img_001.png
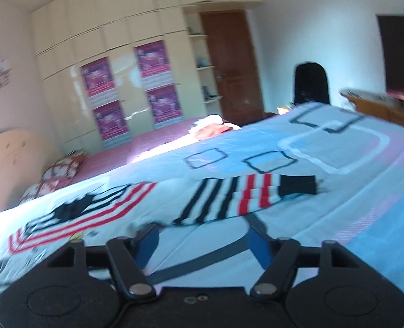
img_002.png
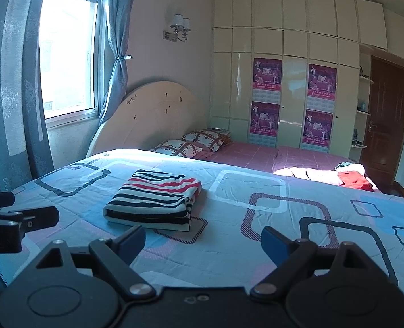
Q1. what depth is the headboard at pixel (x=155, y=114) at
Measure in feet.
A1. 6.0 ft

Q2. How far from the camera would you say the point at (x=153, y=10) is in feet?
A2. 5.1 ft

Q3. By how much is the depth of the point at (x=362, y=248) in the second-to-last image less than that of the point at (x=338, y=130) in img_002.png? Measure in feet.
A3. 7.5 ft

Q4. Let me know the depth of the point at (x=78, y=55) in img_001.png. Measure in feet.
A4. 7.2 ft

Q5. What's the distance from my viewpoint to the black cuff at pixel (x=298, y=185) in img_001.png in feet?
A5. 1.2 ft

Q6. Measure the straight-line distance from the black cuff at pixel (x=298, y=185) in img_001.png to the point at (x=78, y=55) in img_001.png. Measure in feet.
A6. 9.8 ft

